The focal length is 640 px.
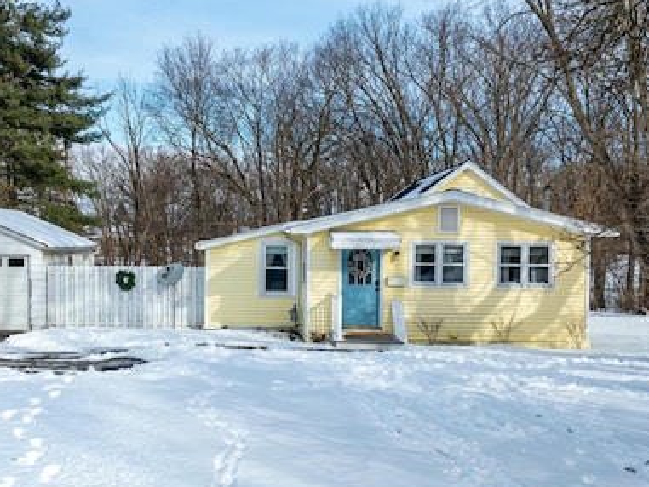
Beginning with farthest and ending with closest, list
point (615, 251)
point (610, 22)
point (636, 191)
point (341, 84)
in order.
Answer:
point (341, 84)
point (636, 191)
point (615, 251)
point (610, 22)

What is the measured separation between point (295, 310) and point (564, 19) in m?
9.19

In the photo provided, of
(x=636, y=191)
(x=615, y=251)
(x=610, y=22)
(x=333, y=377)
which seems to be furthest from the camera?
(x=636, y=191)

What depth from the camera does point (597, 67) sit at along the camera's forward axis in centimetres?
850

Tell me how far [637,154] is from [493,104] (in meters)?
8.51

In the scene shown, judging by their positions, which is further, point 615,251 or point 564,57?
point 615,251

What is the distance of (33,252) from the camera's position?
50.4 feet

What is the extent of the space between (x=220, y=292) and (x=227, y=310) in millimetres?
490

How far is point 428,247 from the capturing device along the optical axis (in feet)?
49.1

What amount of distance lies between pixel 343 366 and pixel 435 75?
22417 mm

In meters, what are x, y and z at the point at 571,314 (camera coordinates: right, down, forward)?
(5.41, 1.59, 15.10)

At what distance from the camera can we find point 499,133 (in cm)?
2967

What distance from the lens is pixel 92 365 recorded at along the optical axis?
35.1 ft

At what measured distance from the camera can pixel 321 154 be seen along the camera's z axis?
31.2 metres

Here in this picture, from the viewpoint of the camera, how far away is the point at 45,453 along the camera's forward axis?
18.1 feet

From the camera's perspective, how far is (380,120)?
31.4 m

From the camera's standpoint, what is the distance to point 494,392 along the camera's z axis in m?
8.97

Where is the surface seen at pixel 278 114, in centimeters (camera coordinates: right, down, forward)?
(-229, -621, 3138)

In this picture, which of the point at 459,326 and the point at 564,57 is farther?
the point at 459,326

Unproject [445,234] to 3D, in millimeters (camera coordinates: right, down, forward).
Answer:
(2649, -195, 14908)

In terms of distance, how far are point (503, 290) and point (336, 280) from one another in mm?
3719

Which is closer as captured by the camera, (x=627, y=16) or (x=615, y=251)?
(x=627, y=16)

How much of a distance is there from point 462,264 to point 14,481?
38.3ft
